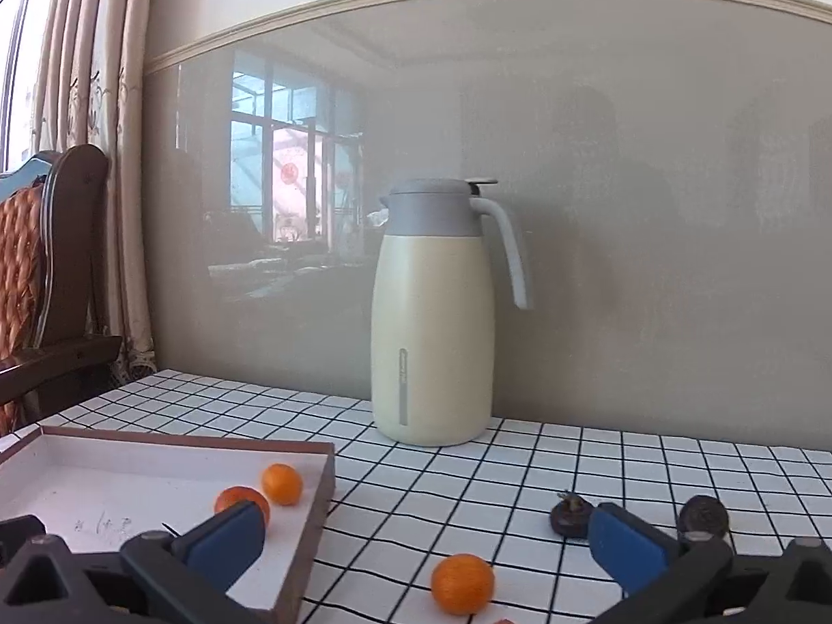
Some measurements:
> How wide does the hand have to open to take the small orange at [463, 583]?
3.8cm
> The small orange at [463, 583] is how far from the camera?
28.7cm
